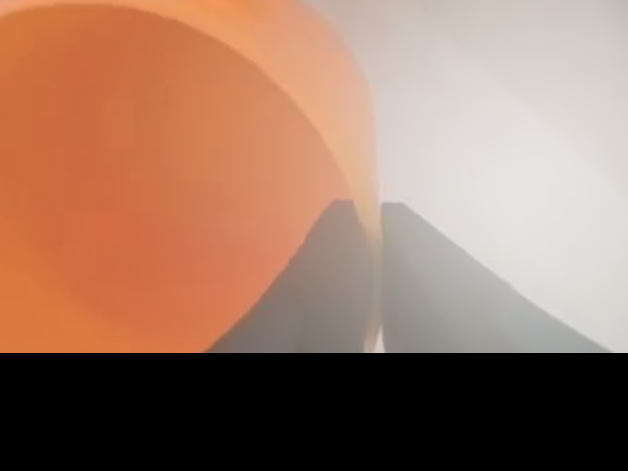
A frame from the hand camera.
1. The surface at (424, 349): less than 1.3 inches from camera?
No
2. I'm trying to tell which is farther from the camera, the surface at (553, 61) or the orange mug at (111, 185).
The surface at (553, 61)
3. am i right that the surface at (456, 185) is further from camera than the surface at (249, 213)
Yes
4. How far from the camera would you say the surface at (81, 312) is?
Approximately 5.3 inches
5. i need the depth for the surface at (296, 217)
Approximately 6.1 inches
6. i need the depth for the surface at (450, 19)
Approximately 7.9 inches
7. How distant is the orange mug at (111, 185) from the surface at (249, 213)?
Approximately 1.3 inches
